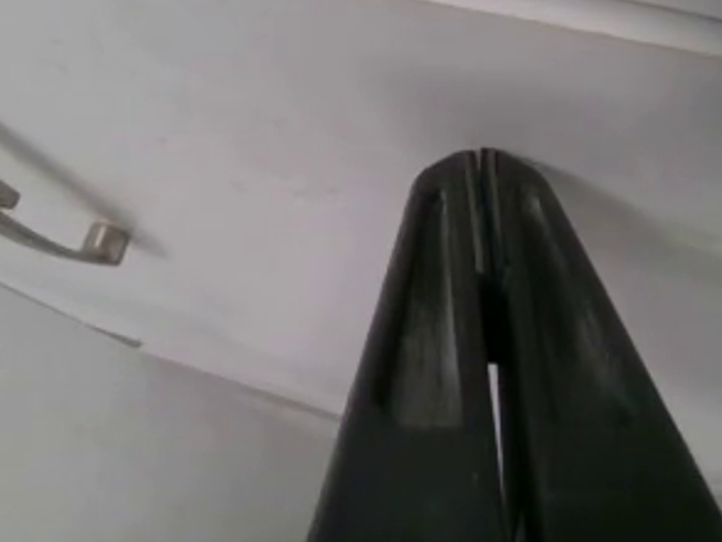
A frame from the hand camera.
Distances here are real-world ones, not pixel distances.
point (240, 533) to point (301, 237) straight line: 829 millimeters
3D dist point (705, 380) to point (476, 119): 128 millimeters
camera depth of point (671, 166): 121 millimeters
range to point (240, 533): 978 millimeters
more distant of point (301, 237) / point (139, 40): Point (301, 237)
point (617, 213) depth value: 141 millimeters
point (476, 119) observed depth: 128 millimeters
